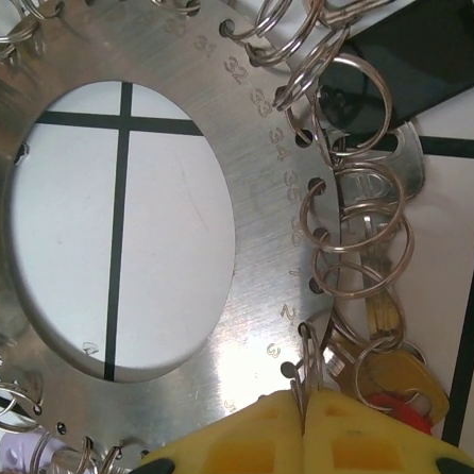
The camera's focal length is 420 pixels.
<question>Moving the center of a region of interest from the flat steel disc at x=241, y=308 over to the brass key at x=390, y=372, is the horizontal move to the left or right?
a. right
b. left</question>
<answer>a.</answer>
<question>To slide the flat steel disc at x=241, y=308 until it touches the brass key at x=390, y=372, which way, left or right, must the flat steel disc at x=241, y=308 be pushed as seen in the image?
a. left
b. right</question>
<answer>b.</answer>
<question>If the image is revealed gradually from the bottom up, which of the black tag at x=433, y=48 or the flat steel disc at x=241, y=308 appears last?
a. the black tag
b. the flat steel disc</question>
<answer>a.</answer>
